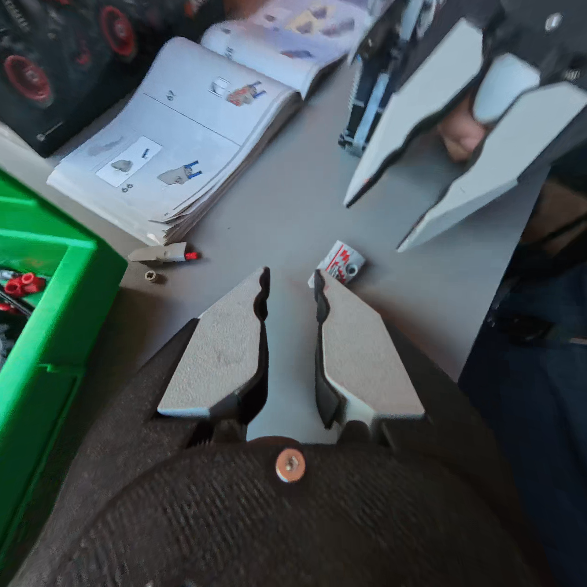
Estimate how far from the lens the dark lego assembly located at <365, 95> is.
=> 17.9 cm
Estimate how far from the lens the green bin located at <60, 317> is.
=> 11.2 cm
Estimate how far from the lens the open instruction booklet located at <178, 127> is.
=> 21.7 cm
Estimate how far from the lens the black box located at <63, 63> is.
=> 19.0 cm
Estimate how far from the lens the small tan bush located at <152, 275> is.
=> 17.5 cm
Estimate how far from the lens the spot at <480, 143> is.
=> 13.2 cm
